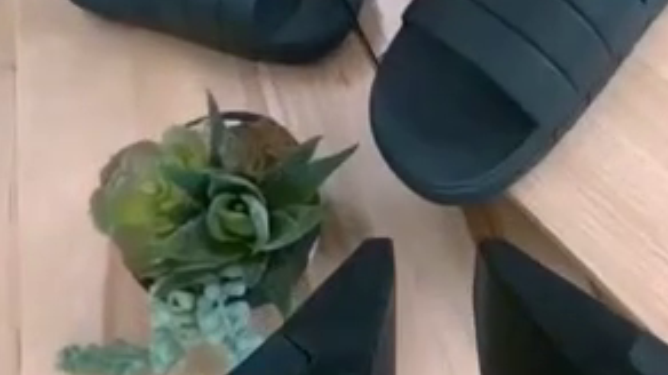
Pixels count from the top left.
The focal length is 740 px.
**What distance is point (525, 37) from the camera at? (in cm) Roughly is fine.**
31

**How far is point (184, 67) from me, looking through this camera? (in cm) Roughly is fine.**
50

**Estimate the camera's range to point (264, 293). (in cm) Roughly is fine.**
35

